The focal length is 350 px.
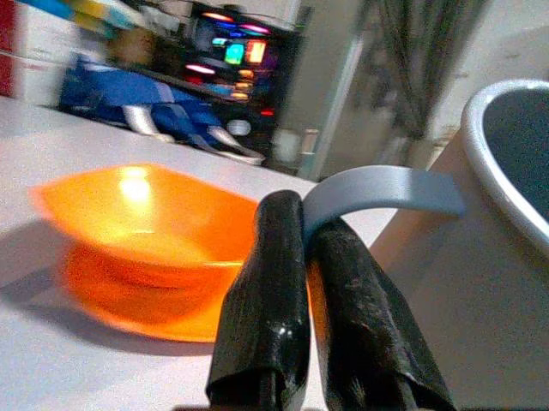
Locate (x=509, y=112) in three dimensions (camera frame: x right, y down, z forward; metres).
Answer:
(0.075, -0.029, 0.112)

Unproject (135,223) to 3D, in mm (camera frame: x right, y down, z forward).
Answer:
(-133, 21, 328)

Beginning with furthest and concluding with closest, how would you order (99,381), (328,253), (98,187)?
(98,187) → (99,381) → (328,253)

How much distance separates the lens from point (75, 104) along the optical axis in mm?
864

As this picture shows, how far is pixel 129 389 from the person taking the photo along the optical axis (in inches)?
7.20

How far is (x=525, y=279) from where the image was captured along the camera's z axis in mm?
77

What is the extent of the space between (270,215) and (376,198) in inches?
1.03

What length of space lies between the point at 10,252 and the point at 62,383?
136 millimetres

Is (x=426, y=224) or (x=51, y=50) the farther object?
(x=51, y=50)

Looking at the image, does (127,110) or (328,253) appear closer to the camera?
(328,253)

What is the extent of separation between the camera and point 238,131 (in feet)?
3.485

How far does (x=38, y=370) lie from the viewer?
0.584 ft

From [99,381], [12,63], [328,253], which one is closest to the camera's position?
[328,253]

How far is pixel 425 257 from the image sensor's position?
0.096 m

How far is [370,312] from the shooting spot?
5.9 centimetres

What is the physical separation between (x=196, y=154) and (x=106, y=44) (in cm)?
57.3

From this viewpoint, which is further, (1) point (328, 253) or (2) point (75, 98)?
(2) point (75, 98)

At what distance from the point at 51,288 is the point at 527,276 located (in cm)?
26.7

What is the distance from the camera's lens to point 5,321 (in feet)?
0.660

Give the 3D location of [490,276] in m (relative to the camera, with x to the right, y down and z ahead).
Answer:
(0.051, 0.018, 0.083)

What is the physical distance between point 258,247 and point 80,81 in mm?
963

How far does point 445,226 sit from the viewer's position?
3.58 inches
